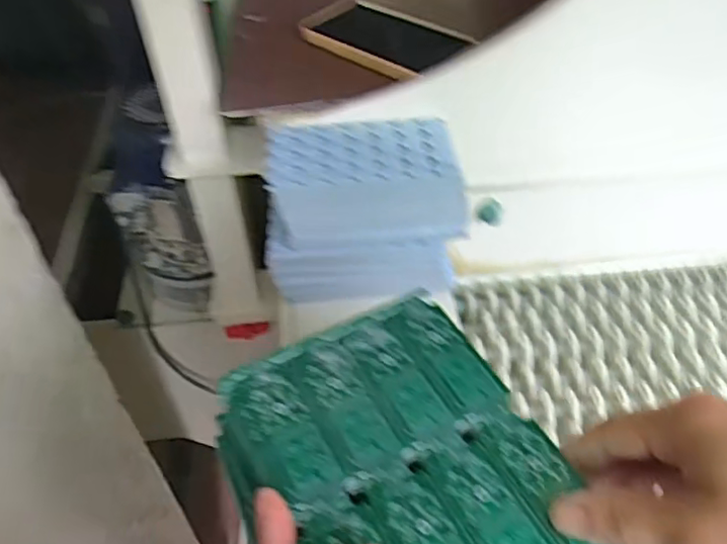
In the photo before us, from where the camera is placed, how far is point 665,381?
2.050 feet

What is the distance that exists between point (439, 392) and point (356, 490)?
6.4cm

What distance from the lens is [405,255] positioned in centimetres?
53.0

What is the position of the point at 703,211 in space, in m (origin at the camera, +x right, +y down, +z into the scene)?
(0.540, -0.096, 1.016)

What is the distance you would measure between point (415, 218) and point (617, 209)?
700mm

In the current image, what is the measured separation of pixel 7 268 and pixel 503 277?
502mm

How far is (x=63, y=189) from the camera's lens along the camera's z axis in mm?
1581

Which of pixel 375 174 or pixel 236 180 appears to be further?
pixel 236 180

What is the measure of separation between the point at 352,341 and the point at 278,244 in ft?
0.690

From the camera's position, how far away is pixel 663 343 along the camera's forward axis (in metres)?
0.655

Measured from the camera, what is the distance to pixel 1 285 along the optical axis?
54.1 cm

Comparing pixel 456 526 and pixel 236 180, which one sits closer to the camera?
pixel 456 526

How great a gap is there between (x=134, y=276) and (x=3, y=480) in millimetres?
516

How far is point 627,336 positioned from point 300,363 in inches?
17.76

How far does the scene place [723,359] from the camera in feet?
2.114

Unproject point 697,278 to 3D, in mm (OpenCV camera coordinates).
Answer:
(380, 7, 727)

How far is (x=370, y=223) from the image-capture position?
510 millimetres

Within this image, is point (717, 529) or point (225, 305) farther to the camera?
point (225, 305)

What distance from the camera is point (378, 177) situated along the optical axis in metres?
0.491

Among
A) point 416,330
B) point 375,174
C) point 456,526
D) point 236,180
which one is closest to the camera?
point 456,526

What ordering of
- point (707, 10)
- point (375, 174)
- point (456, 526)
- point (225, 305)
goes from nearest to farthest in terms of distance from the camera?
point (456, 526), point (375, 174), point (225, 305), point (707, 10)

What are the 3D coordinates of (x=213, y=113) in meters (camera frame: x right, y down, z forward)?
(-0.136, -0.143, 0.577)

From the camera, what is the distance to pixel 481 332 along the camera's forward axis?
2.212 ft
